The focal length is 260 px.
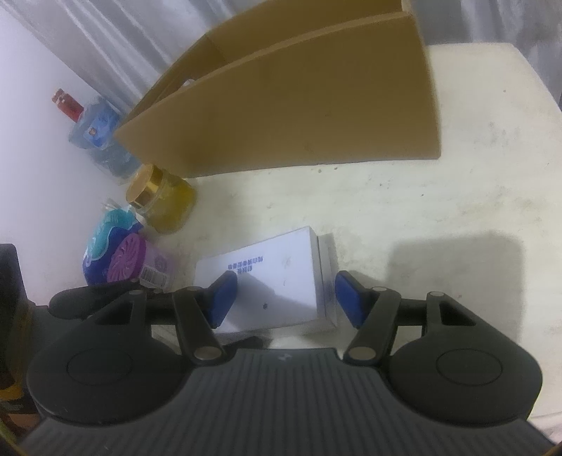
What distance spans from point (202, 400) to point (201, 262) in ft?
0.455

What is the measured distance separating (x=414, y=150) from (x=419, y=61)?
75mm

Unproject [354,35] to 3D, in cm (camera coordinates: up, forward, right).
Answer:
(9.6, 10.8, 3.2)

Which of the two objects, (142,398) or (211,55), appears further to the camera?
(211,55)

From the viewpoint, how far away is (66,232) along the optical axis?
3.091 ft

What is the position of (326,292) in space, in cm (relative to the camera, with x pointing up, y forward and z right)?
(-3.7, 13.8, 1.8)

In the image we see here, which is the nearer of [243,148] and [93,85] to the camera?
[243,148]

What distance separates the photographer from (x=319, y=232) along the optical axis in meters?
0.196

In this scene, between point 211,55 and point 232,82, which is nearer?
point 232,82

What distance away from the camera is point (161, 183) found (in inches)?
10.36

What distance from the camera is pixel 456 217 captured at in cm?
14.7

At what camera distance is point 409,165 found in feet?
0.600

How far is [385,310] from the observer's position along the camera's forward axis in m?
0.081

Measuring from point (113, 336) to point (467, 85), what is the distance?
0.998 feet

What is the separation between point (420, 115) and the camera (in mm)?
142

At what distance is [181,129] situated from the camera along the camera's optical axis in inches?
9.21

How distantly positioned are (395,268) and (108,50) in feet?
3.448

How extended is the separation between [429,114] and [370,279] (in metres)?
0.111

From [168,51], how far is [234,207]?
66.8 centimetres

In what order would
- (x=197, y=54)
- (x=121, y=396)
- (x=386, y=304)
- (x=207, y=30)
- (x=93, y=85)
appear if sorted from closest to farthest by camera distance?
(x=121, y=396) → (x=386, y=304) → (x=197, y=54) → (x=207, y=30) → (x=93, y=85)

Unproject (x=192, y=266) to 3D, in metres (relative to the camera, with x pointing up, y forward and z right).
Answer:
(-0.044, 0.250, -0.100)

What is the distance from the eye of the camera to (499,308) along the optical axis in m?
0.109

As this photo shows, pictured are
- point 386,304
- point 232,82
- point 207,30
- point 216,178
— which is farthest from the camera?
point 207,30
